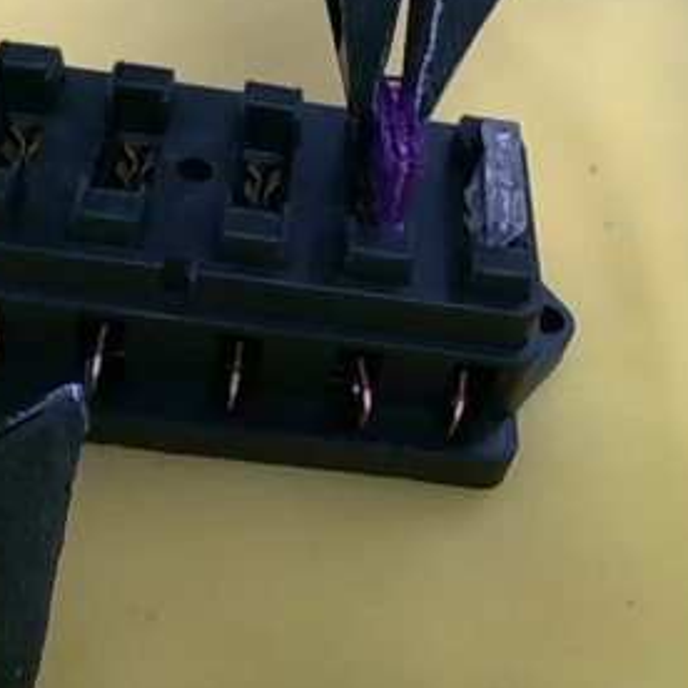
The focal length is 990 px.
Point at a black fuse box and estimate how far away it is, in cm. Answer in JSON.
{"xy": [11, 228], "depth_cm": 11.7}
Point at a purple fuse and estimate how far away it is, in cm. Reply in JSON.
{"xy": [400, 130], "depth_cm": 12.3}
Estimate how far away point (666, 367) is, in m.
0.149
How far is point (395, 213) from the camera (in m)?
0.121
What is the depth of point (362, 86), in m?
0.124
